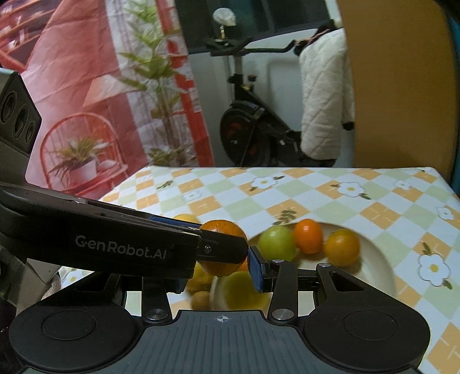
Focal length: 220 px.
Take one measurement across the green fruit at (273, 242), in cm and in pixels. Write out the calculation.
Real size ~ 4.2 cm
Edge pixels: (258, 242), (295, 243)
Size in the image = sqrt((295 - 258)**2 + (243 - 242)**2) = 37 px
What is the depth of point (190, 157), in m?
1.180
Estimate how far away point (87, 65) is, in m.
0.686
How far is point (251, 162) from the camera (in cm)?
138.4
